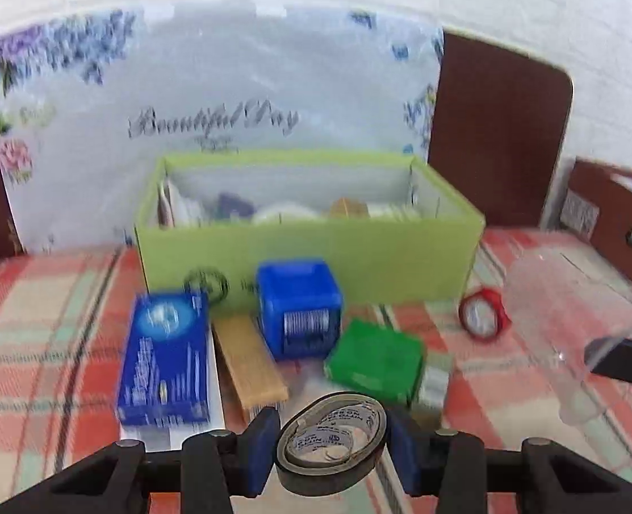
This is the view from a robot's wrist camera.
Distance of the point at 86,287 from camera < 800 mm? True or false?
true
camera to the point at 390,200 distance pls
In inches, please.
19.1 in
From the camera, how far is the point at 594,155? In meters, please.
0.559 m
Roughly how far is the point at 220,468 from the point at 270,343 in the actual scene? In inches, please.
8.4 in
